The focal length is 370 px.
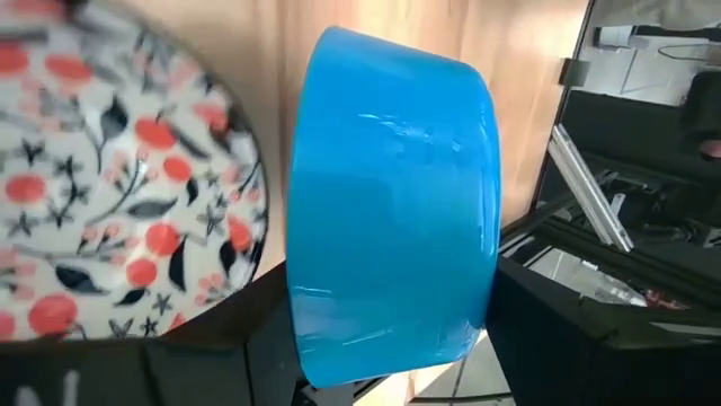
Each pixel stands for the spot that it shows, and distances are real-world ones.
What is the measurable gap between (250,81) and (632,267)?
399mm

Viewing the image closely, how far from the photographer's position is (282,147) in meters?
0.18

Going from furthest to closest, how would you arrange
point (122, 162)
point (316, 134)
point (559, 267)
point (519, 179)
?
point (559, 267) → point (519, 179) → point (122, 162) → point (316, 134)

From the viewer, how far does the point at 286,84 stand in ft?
0.56

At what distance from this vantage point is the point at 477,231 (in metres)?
0.08

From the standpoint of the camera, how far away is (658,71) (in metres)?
2.99

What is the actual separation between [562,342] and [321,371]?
0.174 feet

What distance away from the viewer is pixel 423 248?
0.258 feet

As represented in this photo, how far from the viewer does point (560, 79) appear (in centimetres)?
36.6

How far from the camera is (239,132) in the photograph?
107 millimetres

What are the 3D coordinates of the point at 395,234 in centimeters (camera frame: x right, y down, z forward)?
(0.7, 0.6, 7.6)

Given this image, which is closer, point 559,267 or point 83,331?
point 83,331

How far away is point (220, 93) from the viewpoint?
98 mm

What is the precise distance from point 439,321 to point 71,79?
0.12m

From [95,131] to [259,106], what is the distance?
6.6cm

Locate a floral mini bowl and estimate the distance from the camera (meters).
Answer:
(107, 193), 0.128 meters

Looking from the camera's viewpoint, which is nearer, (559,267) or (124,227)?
(124,227)

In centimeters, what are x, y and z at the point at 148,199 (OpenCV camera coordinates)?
(-8.0, -0.3, 13.4)
